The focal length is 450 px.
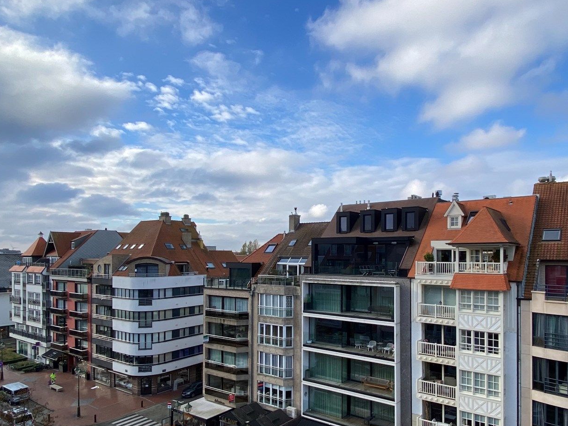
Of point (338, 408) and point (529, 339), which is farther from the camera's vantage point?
point (338, 408)

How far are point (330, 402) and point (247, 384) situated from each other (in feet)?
34.6

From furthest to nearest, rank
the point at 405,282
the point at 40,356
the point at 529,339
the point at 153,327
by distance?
the point at 40,356 → the point at 153,327 → the point at 405,282 → the point at 529,339

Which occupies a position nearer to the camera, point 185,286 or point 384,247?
point 384,247

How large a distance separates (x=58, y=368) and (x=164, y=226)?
24746 millimetres

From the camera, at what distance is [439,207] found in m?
35.7

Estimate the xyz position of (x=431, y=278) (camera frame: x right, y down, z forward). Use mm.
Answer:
(10001, 4534, 29360)

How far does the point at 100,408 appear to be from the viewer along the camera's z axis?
47802 mm

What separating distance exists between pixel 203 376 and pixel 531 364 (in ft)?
103

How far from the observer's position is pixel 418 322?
2971 cm

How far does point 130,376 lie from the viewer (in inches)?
2059

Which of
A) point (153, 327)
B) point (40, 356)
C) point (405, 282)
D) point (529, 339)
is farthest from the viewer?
point (40, 356)

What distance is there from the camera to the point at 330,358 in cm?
3514

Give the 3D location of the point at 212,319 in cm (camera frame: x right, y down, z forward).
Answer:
(-699, 1083, 4533)

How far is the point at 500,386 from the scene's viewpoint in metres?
25.3

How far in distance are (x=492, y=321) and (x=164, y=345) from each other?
126 ft

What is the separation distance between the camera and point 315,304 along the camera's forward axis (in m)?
36.3

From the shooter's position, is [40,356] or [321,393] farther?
[40,356]

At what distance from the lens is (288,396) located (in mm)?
36609

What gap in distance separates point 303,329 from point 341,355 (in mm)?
4208

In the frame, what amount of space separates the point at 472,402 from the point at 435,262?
9.34 m

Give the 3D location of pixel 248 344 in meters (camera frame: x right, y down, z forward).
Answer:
(-3.23, 12.66, 42.38)

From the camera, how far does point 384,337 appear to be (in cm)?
3279
